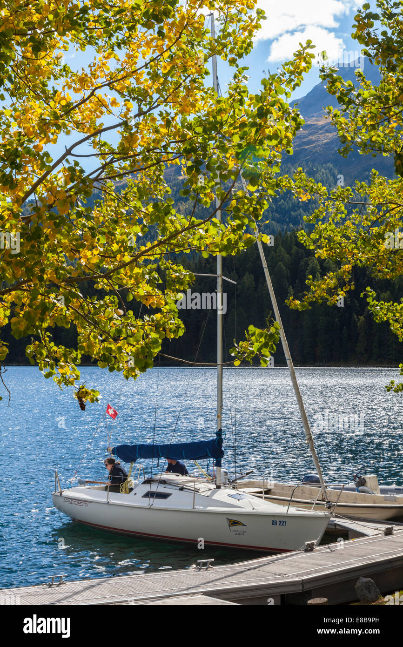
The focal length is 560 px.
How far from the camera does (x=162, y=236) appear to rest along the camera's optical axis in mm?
7723

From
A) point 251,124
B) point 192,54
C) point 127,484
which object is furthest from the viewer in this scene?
point 127,484

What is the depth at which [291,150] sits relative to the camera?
6.78m

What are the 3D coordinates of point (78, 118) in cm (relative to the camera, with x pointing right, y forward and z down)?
(-175, 800, -292)

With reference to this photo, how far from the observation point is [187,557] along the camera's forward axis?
1902cm

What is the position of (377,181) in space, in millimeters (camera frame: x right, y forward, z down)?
(4102, 13062, -3311)

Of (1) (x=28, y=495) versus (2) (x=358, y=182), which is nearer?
(2) (x=358, y=182)

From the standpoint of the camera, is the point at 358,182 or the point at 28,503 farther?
the point at 28,503

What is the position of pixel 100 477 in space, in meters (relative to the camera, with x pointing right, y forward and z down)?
(-6.11, 33.88, 9.32)

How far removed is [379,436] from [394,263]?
41023 millimetres

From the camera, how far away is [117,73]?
7516 millimetres

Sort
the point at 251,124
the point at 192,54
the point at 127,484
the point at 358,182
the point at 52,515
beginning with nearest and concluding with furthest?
the point at 251,124 < the point at 192,54 < the point at 358,182 < the point at 127,484 < the point at 52,515

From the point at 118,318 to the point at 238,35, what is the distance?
14.2ft

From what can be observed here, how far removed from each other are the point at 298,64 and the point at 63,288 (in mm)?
3926

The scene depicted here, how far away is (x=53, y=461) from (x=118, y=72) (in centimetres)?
3614

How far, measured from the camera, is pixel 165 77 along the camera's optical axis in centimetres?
708

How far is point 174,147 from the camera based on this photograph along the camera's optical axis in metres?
6.87

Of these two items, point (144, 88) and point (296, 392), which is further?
point (296, 392)

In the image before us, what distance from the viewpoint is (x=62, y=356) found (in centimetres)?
771

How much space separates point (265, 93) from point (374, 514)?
18.0m

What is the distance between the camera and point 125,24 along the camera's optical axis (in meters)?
7.12

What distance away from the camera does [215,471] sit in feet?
75.6

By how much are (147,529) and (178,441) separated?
89.4ft
